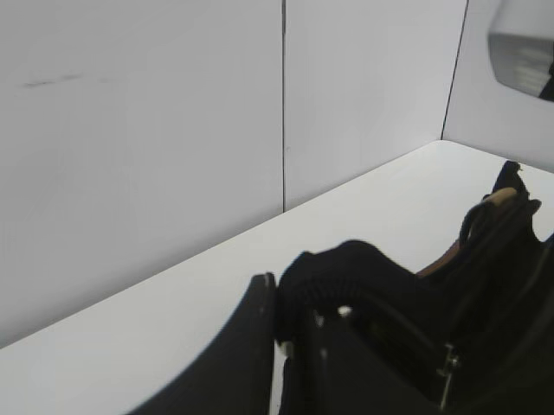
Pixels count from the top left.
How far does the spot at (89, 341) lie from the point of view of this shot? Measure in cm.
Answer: 38.5 centimeters
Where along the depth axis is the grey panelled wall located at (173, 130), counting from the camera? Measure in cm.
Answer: 43.1 centimeters
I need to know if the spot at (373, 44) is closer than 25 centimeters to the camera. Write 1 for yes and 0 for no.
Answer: 0
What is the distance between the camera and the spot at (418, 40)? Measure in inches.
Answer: 25.5 inches
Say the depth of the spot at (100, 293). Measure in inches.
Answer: 17.6 inches
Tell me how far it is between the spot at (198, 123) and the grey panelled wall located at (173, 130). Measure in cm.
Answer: 2.9 centimeters
